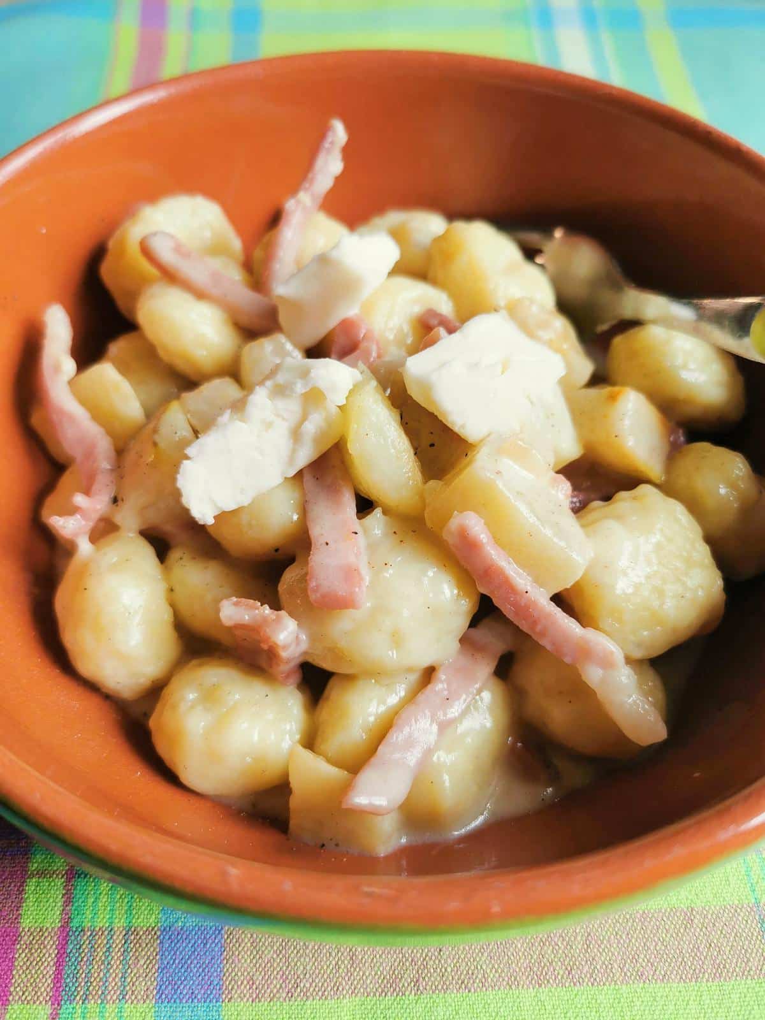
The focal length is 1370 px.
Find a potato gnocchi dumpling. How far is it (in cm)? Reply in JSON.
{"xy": [391, 606], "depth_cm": 21.1}
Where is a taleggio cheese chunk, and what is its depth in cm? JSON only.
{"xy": [265, 436], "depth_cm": 21.8}
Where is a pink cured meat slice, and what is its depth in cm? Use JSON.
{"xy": [76, 431], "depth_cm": 23.8}
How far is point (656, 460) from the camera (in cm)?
24.1
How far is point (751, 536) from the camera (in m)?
0.234
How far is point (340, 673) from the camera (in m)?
0.217
